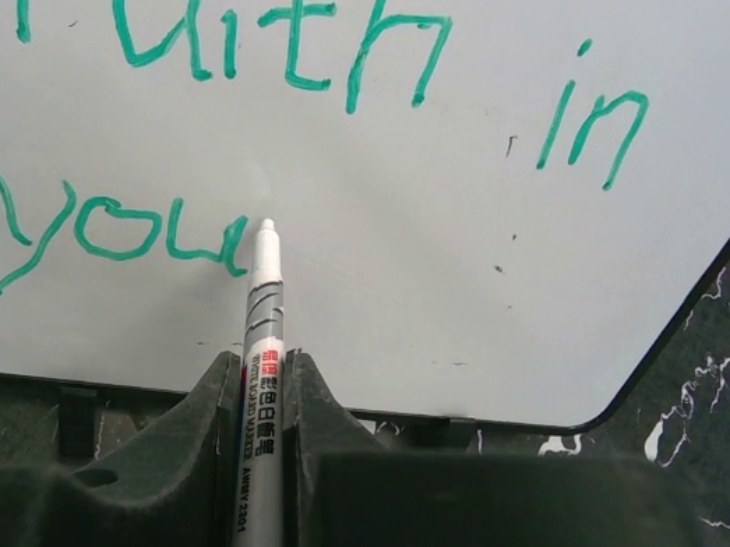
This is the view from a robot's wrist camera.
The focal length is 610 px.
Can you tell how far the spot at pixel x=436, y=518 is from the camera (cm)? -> 3.1 centimeters
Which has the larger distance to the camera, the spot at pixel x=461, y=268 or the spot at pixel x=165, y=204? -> The spot at pixel x=461, y=268
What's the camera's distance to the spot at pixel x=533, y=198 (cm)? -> 21.4 centimeters
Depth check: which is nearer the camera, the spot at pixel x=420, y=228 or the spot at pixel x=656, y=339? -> The spot at pixel x=420, y=228
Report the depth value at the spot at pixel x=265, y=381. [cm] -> 13.3 centimeters
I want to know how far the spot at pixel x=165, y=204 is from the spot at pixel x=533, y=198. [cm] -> 12.3 centimeters
